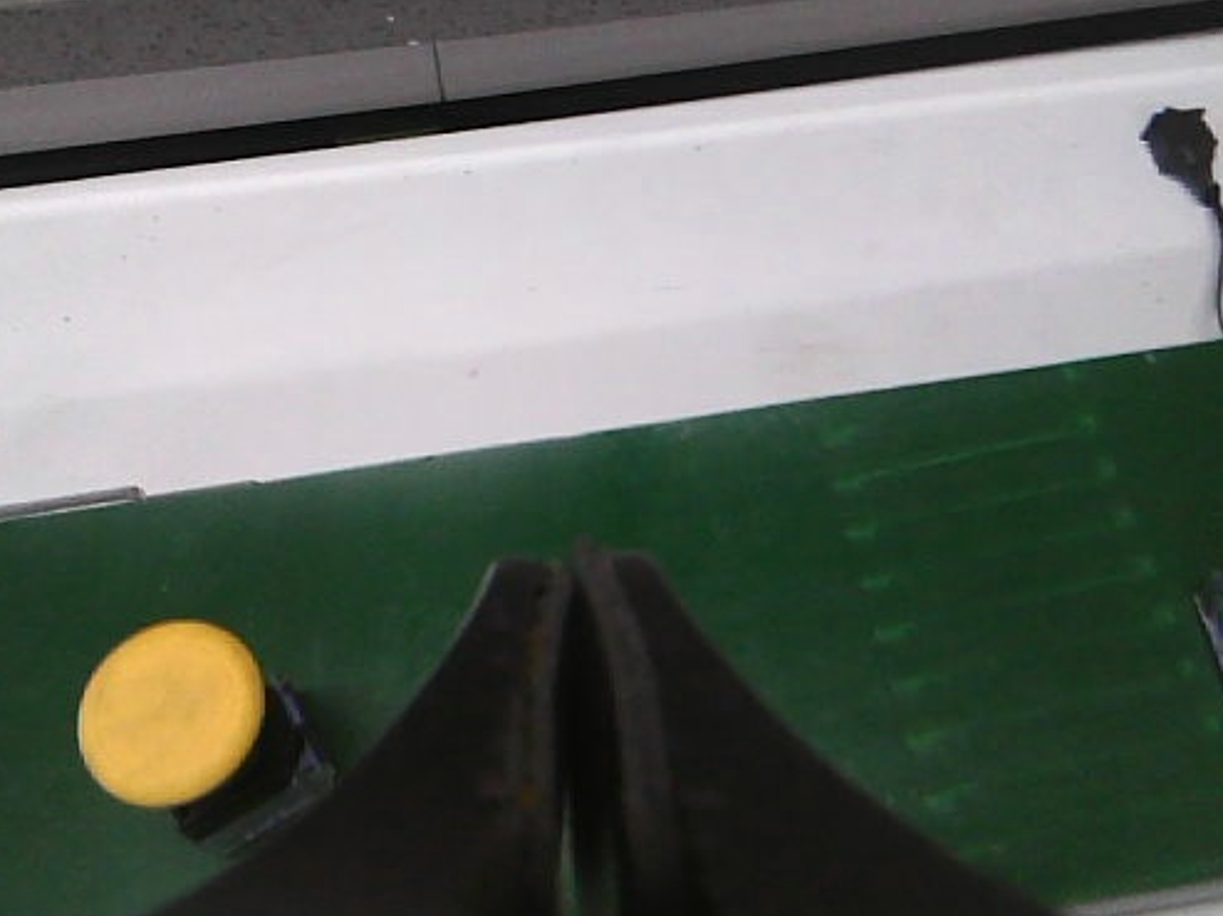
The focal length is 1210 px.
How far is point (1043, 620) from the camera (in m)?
0.328
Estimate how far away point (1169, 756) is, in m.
0.310
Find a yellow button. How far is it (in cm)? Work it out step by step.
Location: (174, 704)
Opposite edges: (111, 653), (232, 774)
Size in pixels = sqrt((232 - 111)**2 + (774 - 653)**2) = 171 px
True size ~ 3.9 cm
Depth = focal length * true size / size in pixels = 1210 * 3.9 / 171 = 27.6 cm
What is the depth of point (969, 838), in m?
0.303
